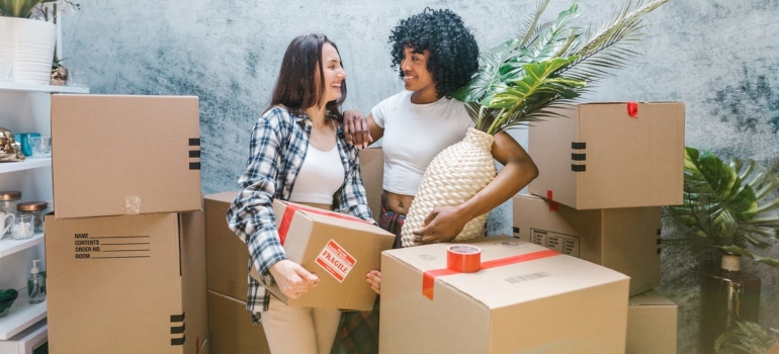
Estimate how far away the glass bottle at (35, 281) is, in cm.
209.8
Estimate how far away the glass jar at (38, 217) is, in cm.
198.4
